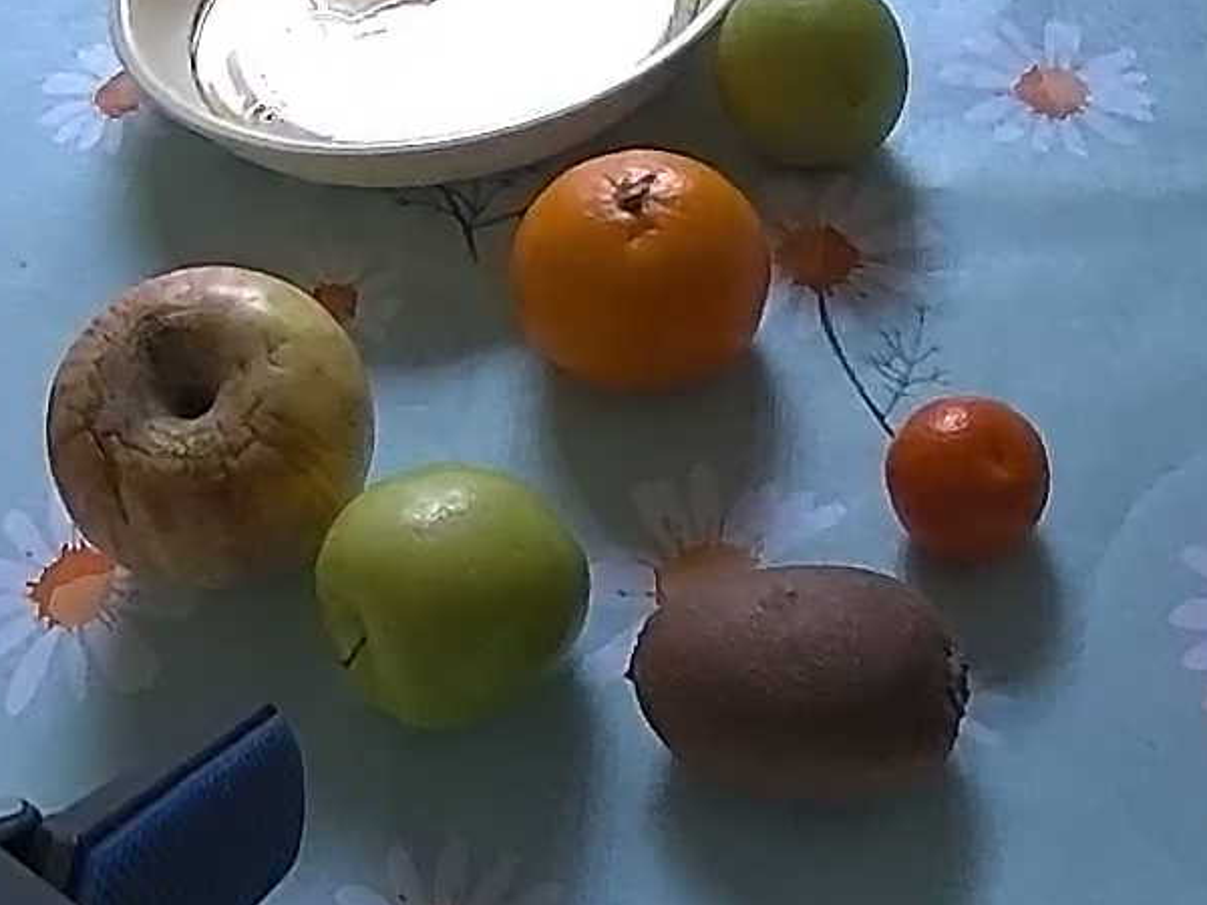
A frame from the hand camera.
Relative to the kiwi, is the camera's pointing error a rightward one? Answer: no
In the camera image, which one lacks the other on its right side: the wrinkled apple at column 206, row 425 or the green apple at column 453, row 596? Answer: the green apple
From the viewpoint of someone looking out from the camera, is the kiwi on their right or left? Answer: right
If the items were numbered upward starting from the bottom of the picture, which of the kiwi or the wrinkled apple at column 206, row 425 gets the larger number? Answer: the wrinkled apple
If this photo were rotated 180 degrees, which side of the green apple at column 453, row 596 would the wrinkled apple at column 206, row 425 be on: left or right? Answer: right
